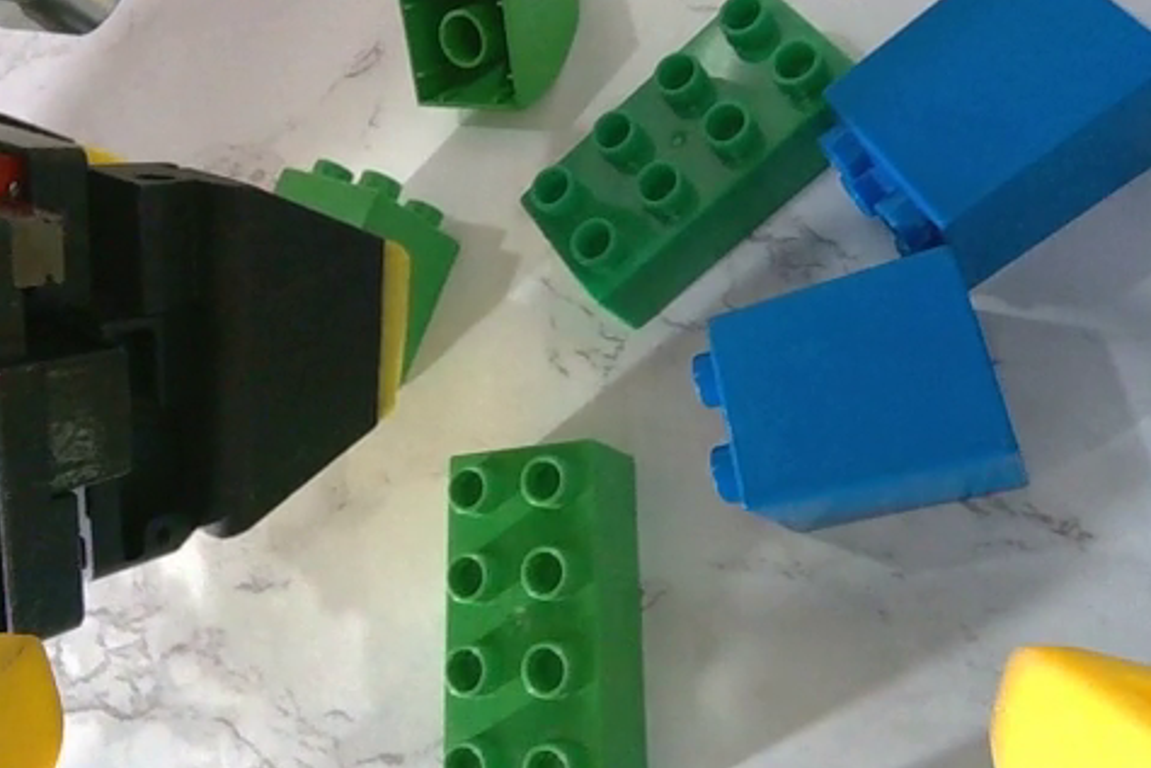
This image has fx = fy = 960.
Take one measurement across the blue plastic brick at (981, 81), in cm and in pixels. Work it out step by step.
True span ≈ 4.2 cm
Opposite edges: (926, 11), (1082, 211)
Span in the image = √((1082 - 926)² + (211 - 11)²) = 254 px
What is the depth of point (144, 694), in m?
0.235
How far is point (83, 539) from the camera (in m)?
0.139
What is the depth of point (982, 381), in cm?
13.0
